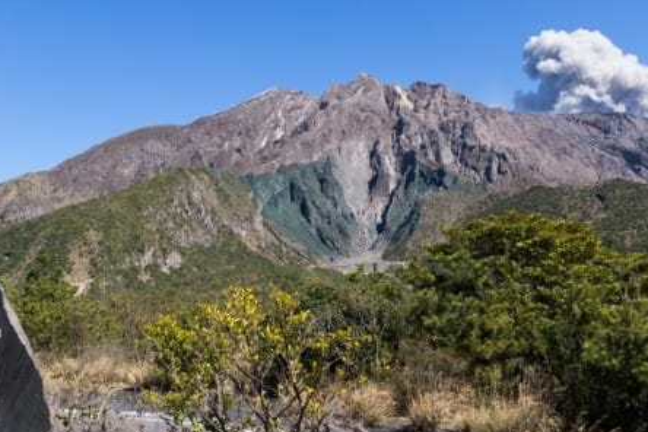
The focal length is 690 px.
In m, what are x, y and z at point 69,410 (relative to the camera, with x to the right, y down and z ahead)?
(-3.51, 2.69, 9.25)

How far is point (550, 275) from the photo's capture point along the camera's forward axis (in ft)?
52.0

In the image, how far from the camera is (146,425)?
1050 centimetres

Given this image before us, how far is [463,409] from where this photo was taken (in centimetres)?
966

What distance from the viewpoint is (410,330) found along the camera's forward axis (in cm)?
1272

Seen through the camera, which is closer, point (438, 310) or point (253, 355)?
point (253, 355)

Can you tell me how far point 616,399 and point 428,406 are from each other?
2.55 m

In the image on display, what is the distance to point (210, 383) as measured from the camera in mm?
5638

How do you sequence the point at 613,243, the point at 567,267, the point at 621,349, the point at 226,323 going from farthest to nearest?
the point at 613,243 > the point at 567,267 > the point at 621,349 > the point at 226,323

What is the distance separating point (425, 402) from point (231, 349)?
196 inches

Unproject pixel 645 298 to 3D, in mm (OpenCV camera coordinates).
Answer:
(3776, 978, 8306)

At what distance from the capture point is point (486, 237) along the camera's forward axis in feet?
65.7

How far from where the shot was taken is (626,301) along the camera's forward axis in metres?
8.56

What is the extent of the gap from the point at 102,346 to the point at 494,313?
1110cm

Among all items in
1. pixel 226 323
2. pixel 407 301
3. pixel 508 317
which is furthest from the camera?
pixel 407 301

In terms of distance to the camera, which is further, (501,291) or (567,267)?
(567,267)

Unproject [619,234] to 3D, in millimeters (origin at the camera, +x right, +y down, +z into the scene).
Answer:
(31236, 2003, 74832)

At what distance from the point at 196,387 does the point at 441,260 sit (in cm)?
990

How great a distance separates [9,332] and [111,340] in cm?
1291

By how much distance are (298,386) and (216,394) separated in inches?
27.3

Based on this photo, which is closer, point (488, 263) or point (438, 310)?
point (438, 310)

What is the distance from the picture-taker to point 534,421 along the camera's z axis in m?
8.42

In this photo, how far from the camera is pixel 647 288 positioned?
11386 millimetres
